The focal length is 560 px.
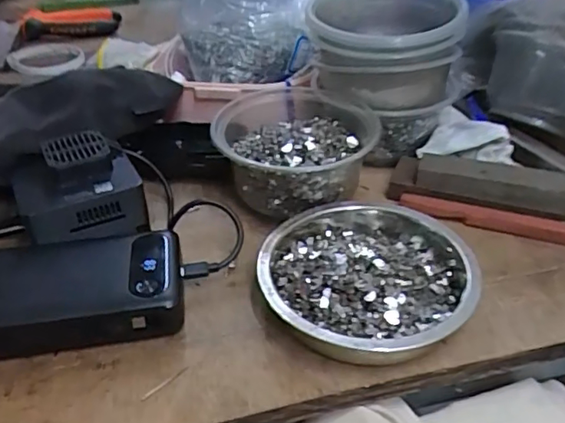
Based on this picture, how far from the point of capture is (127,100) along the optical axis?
44.0 cm

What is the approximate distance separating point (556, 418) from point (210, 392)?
0.620 ft

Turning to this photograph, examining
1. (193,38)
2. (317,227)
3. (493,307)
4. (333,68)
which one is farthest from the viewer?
(193,38)

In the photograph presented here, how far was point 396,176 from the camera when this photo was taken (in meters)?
0.43

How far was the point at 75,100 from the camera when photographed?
16.59 inches

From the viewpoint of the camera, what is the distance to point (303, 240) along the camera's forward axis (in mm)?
366

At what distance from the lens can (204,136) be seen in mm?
485

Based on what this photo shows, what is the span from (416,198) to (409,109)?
0.218 feet

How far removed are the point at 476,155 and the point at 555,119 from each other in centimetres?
8.6

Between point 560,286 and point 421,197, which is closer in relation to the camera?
point 560,286

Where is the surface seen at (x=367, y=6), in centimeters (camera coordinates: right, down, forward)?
(7.1, -17.2, 47.3)

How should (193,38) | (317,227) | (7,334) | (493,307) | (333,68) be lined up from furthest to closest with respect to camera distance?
1. (193,38)
2. (333,68)
3. (317,227)
4. (493,307)
5. (7,334)

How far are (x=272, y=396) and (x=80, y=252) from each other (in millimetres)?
154

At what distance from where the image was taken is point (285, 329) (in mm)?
320

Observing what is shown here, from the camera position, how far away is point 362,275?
12.14 inches

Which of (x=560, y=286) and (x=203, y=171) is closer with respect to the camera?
(x=560, y=286)

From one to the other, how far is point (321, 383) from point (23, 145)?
27.1cm

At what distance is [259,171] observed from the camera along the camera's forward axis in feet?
1.22

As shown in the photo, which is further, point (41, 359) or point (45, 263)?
point (45, 263)

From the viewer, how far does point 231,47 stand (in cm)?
50.0

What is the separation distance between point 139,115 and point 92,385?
217 millimetres

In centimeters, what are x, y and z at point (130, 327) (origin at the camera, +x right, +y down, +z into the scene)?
(-8.5, 6.5, 31.3)

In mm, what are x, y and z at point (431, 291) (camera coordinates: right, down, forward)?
(85, 46, 324)
